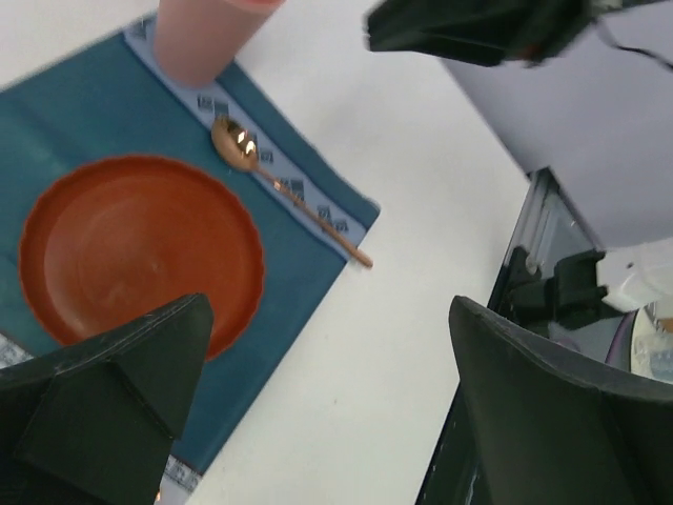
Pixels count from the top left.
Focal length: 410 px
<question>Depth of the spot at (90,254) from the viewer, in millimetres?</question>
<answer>Depth: 307 millimetres.</answer>
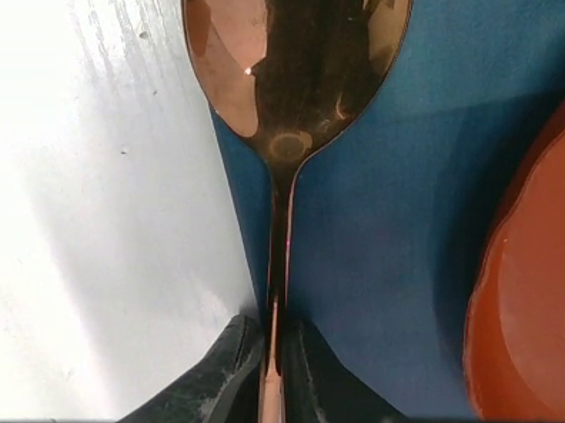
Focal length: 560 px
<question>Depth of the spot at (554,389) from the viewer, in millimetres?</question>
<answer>Depth: 152 millimetres.</answer>
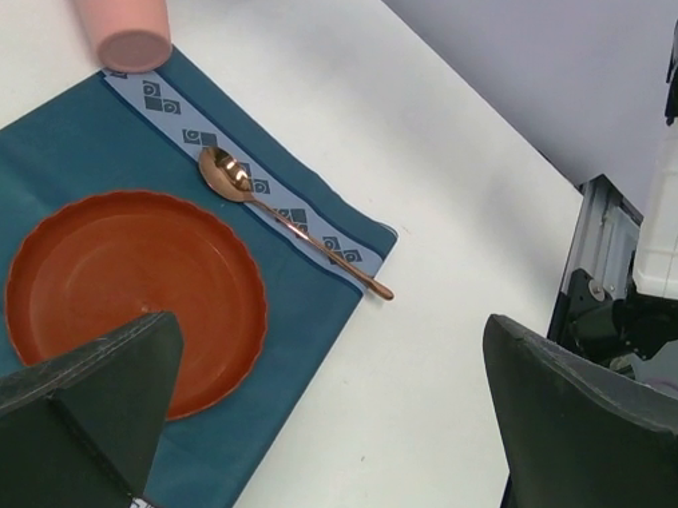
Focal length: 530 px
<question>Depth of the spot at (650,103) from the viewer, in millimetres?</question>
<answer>Depth: 689 millimetres.</answer>
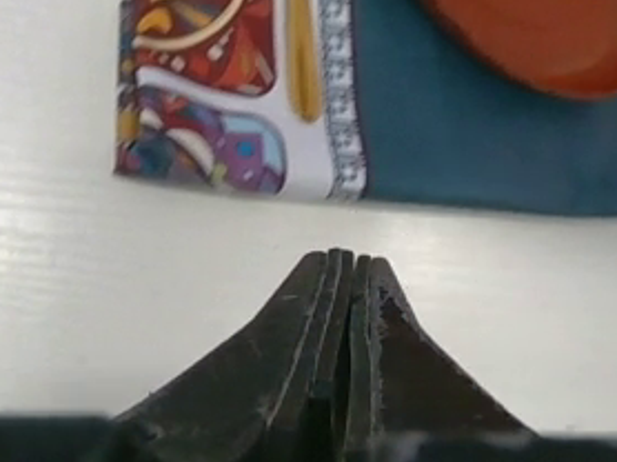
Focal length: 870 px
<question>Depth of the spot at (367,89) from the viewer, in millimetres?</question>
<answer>Depth: 310 millimetres.</answer>
